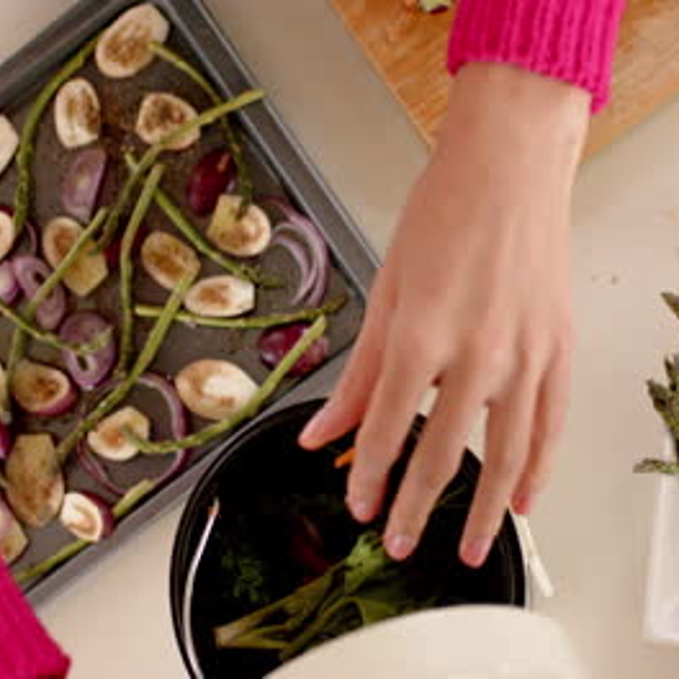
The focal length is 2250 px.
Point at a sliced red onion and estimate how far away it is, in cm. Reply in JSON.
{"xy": [173, 420], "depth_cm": 104.3}
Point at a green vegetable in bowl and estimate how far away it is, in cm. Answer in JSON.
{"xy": [330, 603], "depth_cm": 96.4}
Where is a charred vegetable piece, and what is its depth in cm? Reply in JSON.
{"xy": [34, 479], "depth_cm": 104.7}
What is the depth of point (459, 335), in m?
0.784
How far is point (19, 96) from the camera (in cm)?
107.3
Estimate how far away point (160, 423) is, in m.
1.047
